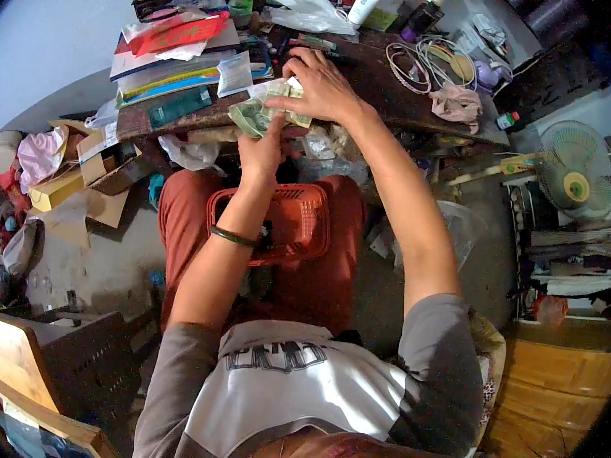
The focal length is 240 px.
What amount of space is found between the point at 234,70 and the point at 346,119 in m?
0.18

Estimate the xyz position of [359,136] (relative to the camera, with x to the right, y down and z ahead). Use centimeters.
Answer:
(7.3, -12.3, 29.0)

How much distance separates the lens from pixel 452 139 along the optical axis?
0.62 m

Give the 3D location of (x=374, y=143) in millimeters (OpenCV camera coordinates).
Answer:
(92, -112, 284)

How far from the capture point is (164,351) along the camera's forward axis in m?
0.23

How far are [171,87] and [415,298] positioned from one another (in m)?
0.46

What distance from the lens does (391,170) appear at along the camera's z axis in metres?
0.29

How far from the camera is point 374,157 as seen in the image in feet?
0.96

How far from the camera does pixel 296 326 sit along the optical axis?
1.424 feet

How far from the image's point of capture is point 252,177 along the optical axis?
27.8 centimetres

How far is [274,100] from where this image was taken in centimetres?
30.5

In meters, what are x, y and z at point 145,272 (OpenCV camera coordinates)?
(-0.640, 0.177, 0.771)

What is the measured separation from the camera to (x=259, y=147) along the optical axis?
28.4 centimetres

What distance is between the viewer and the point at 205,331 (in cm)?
26.0
